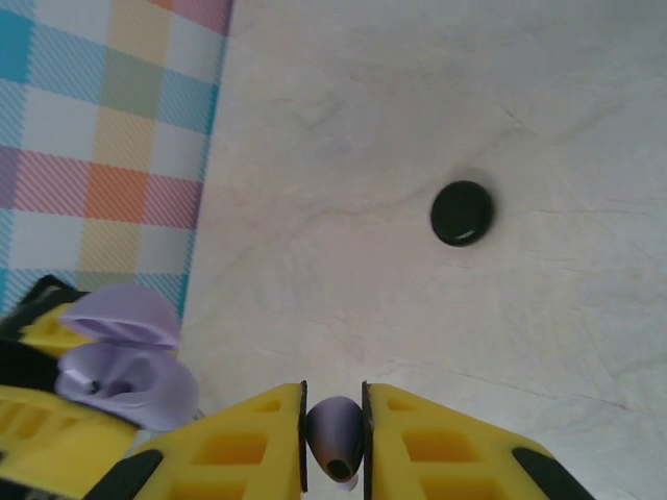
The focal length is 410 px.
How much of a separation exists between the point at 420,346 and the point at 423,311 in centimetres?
2.8

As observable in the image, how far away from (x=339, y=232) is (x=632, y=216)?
0.822 ft

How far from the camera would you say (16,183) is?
57.8 cm

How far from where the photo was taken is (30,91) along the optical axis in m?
0.57

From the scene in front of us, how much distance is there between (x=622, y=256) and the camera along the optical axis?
9.26 inches

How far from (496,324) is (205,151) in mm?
616

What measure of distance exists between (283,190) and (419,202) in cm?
20.8

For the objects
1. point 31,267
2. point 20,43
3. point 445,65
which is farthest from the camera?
point 31,267

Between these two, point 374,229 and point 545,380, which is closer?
point 545,380

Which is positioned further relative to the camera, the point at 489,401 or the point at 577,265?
the point at 489,401

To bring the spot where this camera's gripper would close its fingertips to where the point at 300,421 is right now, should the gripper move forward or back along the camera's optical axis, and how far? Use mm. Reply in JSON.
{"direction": "back", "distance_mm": 18}

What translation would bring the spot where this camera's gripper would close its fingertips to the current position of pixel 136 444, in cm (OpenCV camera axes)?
(-6.6, 2.9, 4.3)

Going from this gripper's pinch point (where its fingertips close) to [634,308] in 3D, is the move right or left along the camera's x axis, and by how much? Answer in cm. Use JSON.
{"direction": "right", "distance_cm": 17.1}

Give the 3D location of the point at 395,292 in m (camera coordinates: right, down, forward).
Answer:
(0.059, 0.036, 0.361)

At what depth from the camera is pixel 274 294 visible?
505mm

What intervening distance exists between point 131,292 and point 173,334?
0.069ft

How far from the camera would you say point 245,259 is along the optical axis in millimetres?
566

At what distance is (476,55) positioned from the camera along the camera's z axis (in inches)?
12.47

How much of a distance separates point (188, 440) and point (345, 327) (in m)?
0.34

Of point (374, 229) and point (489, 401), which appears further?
point (374, 229)

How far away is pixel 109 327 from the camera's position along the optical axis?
0.443 feet

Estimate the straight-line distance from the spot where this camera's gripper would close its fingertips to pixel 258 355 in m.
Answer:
0.45

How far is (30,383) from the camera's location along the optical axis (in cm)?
17.7

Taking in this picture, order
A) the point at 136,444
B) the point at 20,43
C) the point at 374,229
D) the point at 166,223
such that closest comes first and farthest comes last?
1. the point at 136,444
2. the point at 374,229
3. the point at 20,43
4. the point at 166,223

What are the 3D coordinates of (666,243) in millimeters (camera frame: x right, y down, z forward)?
(184, -4, 221)

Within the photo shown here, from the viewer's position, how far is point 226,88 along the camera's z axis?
65.0cm

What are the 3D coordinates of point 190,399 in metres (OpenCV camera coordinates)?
(-0.045, 0.048, 0.132)
